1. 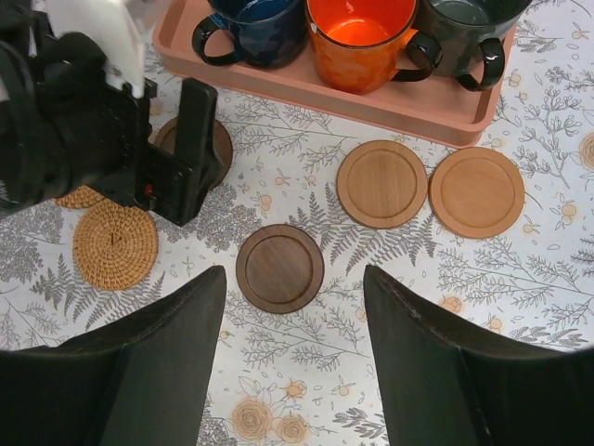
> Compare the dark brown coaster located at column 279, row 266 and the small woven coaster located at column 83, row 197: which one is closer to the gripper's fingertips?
dark brown coaster
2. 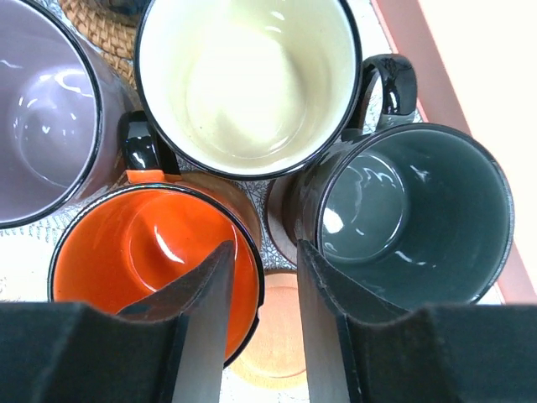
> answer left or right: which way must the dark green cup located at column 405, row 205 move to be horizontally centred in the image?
left
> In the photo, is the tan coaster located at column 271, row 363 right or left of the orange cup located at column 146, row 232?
right
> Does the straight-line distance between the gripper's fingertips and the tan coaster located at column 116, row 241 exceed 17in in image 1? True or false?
false
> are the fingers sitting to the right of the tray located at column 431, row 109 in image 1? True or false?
false
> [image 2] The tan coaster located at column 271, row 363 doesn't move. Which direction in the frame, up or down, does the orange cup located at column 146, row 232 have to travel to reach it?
down
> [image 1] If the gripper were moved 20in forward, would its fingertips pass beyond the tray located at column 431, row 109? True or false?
true
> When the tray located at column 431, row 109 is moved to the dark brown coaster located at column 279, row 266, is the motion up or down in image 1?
down
